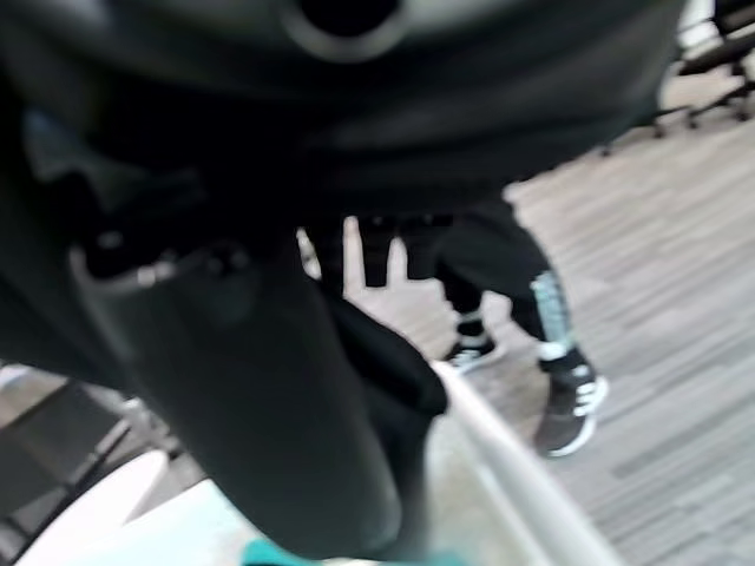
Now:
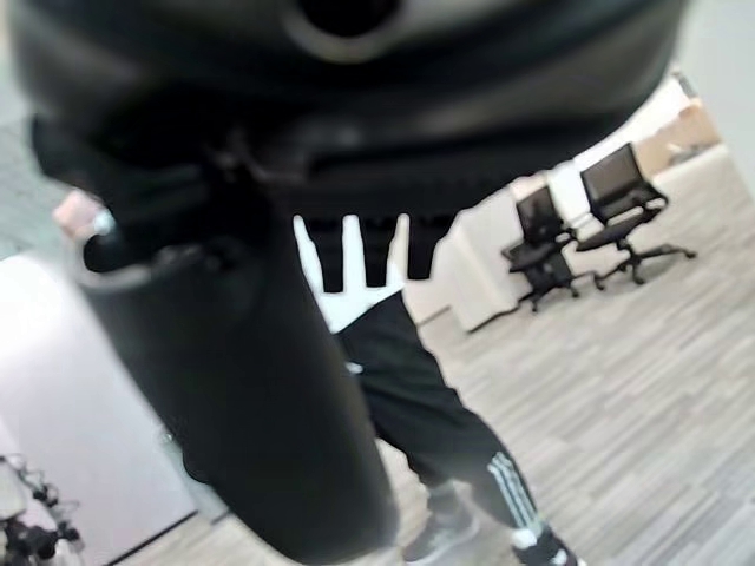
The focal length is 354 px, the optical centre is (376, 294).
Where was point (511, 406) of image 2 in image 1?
[557, 250]
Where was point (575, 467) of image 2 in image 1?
[613, 303]
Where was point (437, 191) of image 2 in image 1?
on the gripper
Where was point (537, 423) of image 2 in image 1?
[582, 266]
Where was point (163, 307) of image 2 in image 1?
on the gripper
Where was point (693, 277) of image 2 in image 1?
out of view
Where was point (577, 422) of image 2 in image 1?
[626, 264]
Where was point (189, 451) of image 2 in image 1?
on the gripper
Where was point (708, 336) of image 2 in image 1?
out of view
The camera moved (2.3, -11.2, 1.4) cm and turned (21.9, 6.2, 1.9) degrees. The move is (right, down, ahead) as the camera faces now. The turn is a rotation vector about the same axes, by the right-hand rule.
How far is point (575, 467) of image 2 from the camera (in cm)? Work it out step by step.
In image 1: (613, 303)
Lens distortion: small
Corrected for the turn = (613, 303) rotated by (-21.9, -6.2, -1.9) degrees = (579, 434)
Disparity in y = 434 - 467 = -33 px
Pixels from centre = 434 - 294 = 140 px
Depth = (focal length * move down - pixels from centre * move ahead) / disparity = (354 * (-11.2) - 140 * 1.4) / (-33) = (-3964.8 - 196) / (-33) = -4160.8 / (-33) = 126.1 cm
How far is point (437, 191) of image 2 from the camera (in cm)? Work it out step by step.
In image 1: it moves with the camera, so can't triangulate
Depth by eye ~ 6.0 cm
